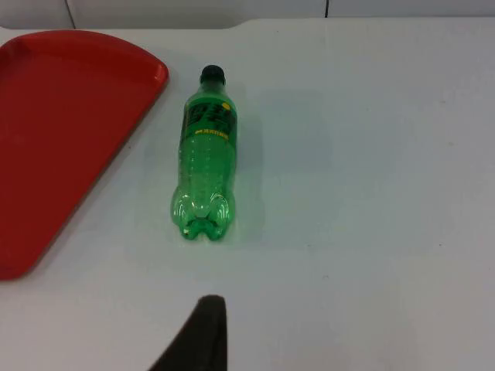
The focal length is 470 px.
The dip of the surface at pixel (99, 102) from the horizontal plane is 1°.
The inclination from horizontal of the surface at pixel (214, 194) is 21°.
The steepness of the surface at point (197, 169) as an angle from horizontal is 10°.
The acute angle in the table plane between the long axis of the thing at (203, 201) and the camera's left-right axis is 89°.
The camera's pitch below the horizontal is 49°.
